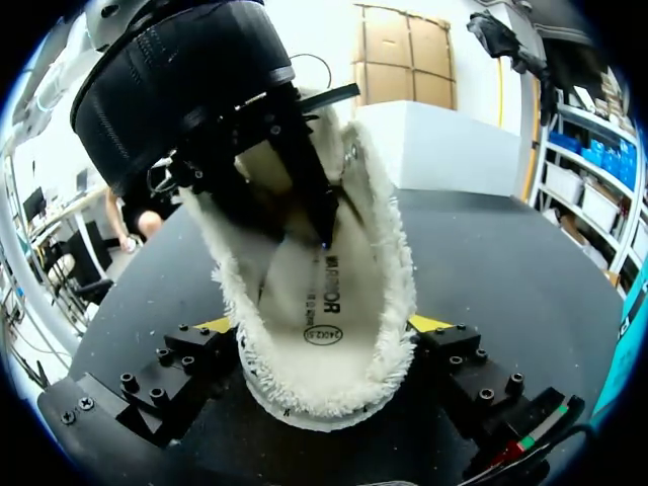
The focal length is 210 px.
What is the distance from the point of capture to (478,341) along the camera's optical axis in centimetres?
6.0

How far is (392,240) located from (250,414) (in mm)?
102

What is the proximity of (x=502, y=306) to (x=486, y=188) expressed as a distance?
31.9 centimetres

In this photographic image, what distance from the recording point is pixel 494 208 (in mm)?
273

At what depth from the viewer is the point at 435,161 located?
0.30 m

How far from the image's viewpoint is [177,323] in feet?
0.37

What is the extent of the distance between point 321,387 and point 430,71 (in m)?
1.76

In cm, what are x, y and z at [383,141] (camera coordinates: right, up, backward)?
(11.5, 19.1, -37.3)

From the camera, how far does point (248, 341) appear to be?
0.07 meters

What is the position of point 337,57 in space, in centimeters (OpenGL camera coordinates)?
(9.5, 124.3, -106.4)

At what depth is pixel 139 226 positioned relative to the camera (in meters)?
0.77

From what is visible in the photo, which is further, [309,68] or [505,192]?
[309,68]

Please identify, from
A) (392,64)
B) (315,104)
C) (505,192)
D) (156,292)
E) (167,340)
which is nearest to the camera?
(167,340)

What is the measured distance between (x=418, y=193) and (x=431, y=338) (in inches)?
11.29

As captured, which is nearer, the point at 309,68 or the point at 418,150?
the point at 418,150

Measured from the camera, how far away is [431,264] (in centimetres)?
16.4

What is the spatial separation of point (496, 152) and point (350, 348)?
43.0cm

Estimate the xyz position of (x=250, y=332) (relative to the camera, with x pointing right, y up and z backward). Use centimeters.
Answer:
(-2.8, -3.5, -7.4)

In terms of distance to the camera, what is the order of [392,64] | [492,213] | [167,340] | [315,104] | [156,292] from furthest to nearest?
1. [392,64]
2. [492,213]
3. [156,292]
4. [315,104]
5. [167,340]

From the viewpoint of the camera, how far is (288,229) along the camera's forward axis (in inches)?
6.06

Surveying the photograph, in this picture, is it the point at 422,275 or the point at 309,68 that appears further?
the point at 309,68

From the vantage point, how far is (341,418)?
5.7 cm

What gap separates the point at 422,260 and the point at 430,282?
0.090 feet
